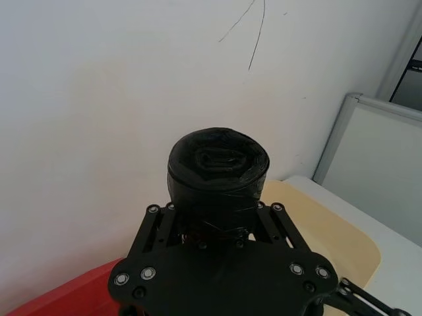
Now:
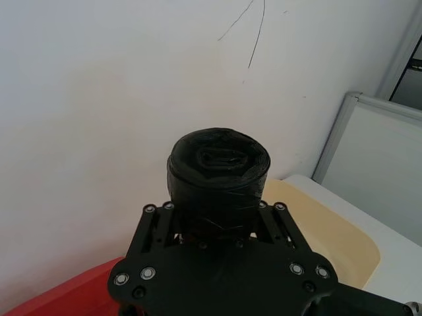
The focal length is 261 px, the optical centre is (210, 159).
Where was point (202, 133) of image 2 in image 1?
[204, 133]
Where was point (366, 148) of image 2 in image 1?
[367, 149]
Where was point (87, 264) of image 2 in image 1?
[88, 265]
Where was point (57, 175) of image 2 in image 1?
[58, 175]
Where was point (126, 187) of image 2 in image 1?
[127, 187]
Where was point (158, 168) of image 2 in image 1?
[159, 169]
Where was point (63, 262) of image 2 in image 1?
[64, 262]
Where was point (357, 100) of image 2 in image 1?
[357, 101]
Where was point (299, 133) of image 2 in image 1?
[300, 134]
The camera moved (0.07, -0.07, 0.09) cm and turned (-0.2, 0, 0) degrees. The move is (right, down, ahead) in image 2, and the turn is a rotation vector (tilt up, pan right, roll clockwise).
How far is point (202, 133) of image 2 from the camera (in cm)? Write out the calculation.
Match in image 1: (204, 133)
Lens distortion: small
Without the rotation = (204, 133) rotated by (0.2, 0, 0) degrees = (204, 132)
Shift in x = 204 − 202 = 2 px, too small to triangulate
Depth by eye ≈ 15.1 cm
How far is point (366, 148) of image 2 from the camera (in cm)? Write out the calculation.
Match in image 1: (367, 149)
Lens distortion: small
Without the rotation = (367, 149) rotated by (0.2, 0, 0) degrees = (367, 148)
Shift in x = 367 − 366 = 1 px, too small to triangulate
Depth by eye ≈ 73.9 cm
